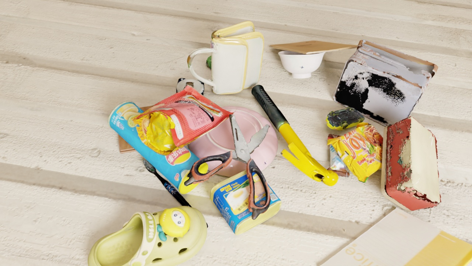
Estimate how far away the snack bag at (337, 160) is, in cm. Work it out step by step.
Edges: (329, 134), (342, 176)
True size across the view ≈ 9.2 cm
Size in the image = √((342 − 329)² + (176 − 134)²) = 44 px
Focal length ≈ 340 px
Distance from the camera = focal length × true size / size in the image = 340 × 9.2 / 44 = 71.1 cm
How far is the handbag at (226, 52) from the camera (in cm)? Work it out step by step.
Edges: (187, 58), (262, 57)
True size across the view ≈ 17.2 cm
Size in the image = √((262 − 187)² + (58 − 57)²) = 75 px
Distance from the camera = focal length × true size / size in the image = 340 × 17.2 / 75 = 78.0 cm
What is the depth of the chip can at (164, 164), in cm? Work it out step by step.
Edges: (115, 107), (198, 184)
True size across the view ≈ 21.6 cm
Size in the image = √((198 − 115)² + (184 − 107)²) = 113 px
Distance from the camera = focal length × true size / size in the image = 340 × 21.6 / 113 = 65.0 cm
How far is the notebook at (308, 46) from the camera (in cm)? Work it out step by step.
Edges: (270, 45), (356, 46)
True size across the view ≈ 23.1 cm
Size in the image = √((356 − 270)² + (46 − 45)²) = 86 px
Distance from the camera = focal length × true size / size in the image = 340 × 23.1 / 86 = 91.3 cm
